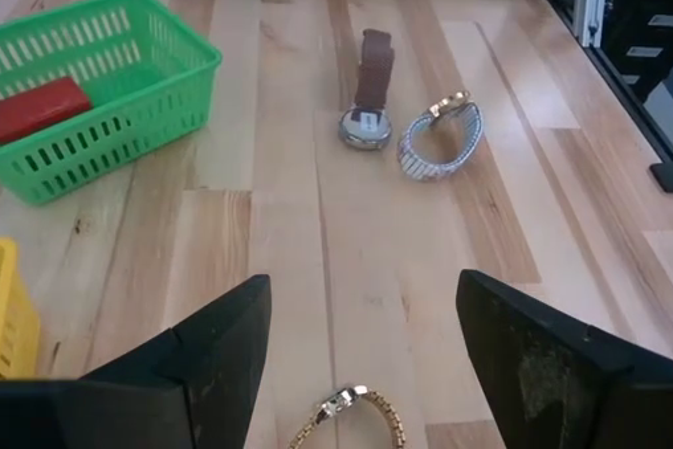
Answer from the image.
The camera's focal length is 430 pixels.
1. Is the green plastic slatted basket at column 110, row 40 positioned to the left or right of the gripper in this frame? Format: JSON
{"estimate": "left"}
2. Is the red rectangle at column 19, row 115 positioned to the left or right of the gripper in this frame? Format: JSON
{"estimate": "left"}
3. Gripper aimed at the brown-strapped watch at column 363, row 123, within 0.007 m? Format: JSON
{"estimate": false}
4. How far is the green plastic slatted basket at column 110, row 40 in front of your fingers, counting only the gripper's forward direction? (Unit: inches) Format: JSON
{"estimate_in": 9.7}
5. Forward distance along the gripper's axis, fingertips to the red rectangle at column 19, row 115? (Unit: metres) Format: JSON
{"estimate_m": 0.186}
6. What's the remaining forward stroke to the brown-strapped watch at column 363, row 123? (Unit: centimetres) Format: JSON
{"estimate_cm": 22.3}
